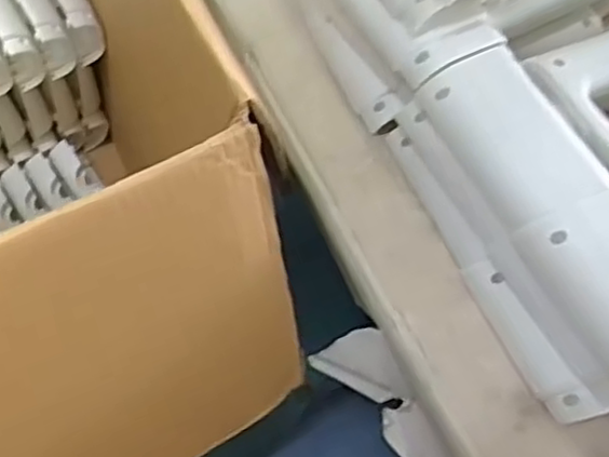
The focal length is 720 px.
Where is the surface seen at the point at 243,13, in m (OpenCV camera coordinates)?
(-0.047, -0.167, 0.552)

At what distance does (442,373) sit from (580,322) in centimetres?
8.6

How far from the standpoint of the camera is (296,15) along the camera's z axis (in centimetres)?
55.5

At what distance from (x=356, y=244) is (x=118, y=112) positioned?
1.079ft

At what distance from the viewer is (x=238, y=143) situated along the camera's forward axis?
376mm

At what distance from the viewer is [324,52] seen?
1.792 ft

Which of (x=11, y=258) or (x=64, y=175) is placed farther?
(x=64, y=175)

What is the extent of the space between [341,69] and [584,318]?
0.222 m

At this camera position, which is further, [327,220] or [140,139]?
[140,139]

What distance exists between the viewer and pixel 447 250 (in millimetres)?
512

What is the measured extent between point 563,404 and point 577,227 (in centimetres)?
11.4

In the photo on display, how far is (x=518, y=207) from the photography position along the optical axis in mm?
455

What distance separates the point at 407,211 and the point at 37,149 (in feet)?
1.389

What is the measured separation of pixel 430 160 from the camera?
1.625ft

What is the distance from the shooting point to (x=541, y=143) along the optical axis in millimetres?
458

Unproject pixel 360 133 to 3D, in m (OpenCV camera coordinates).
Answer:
(0.037, -0.069, 0.531)

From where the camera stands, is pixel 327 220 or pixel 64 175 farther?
pixel 64 175

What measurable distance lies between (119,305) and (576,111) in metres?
0.321

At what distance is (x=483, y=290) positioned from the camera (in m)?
0.498

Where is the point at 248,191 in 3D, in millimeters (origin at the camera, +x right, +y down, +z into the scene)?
(-31, -21, 400)

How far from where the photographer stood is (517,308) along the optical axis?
0.485m
